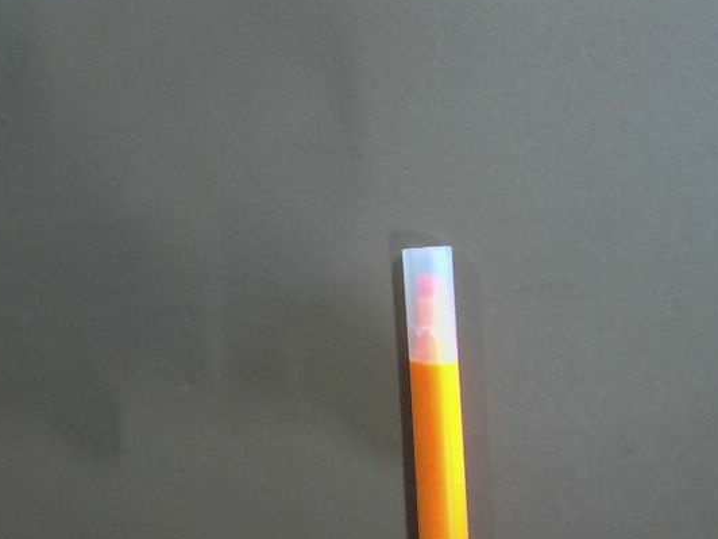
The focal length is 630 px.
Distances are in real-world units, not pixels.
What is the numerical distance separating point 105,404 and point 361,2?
0.15 meters

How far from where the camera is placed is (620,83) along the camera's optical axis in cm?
20.8

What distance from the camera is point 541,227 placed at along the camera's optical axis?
20.9 cm

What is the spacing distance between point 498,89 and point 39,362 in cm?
17.4

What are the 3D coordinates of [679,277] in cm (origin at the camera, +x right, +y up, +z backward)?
(10.7, -0.3, -21.1)

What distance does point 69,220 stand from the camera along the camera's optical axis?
0.20 metres

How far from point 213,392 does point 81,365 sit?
1.72 inches

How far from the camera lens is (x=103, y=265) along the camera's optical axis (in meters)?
0.20

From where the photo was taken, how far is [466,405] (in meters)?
0.21

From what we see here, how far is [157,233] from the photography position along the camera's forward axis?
203 millimetres

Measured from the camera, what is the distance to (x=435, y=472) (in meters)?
0.20

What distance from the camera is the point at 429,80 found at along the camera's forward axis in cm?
20.5

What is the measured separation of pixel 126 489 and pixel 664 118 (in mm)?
216

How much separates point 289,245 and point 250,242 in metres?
0.01

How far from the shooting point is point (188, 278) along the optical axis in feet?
0.67

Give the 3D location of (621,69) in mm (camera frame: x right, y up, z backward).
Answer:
(86, 66, -208)

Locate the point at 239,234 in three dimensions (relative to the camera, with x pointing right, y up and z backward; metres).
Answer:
(-0.039, 0.011, -0.204)

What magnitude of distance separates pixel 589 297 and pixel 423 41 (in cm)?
10.1
